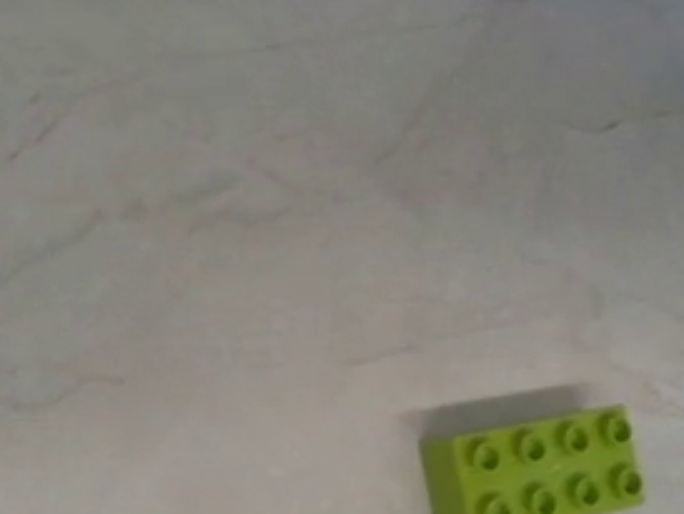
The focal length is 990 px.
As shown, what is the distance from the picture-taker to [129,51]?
287 mm

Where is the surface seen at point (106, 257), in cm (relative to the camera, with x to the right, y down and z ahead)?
(-6.5, 0.0, 26.8)

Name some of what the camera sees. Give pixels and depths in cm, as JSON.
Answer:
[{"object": "green lego", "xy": [537, 475], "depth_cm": 29.0}]

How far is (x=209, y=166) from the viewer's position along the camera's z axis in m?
0.29

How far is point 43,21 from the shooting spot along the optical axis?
0.28 meters

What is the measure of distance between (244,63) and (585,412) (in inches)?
5.76

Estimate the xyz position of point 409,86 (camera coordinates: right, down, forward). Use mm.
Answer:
(21, -53, 327)

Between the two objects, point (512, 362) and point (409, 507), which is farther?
point (512, 362)

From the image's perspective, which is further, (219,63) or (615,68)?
(615,68)

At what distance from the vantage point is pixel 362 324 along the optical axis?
0.30 metres

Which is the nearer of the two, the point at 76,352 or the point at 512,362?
the point at 76,352

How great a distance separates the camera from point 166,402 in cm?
26.6

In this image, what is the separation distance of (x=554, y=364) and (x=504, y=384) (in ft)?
0.07

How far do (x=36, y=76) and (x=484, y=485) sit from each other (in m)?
0.17

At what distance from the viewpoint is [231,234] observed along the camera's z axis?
0.941 ft

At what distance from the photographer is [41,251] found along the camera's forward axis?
26.1cm

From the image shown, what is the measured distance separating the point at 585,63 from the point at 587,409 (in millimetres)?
120

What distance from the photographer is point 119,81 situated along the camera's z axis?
28.3cm
